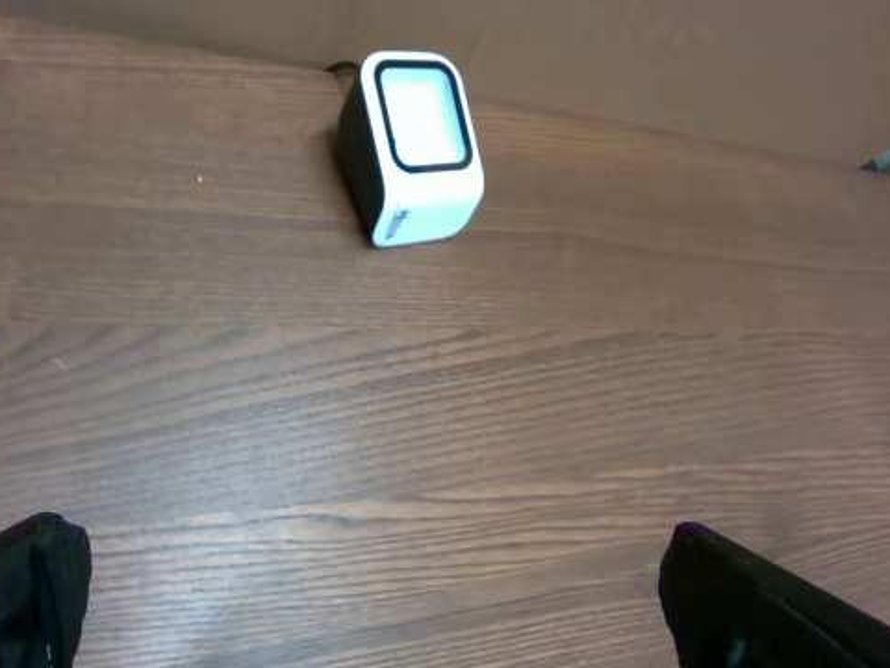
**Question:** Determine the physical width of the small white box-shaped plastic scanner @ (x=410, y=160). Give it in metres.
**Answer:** Close to 0.106 metres.

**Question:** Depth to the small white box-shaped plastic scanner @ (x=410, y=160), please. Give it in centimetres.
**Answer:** Estimated at 43.0 centimetres.

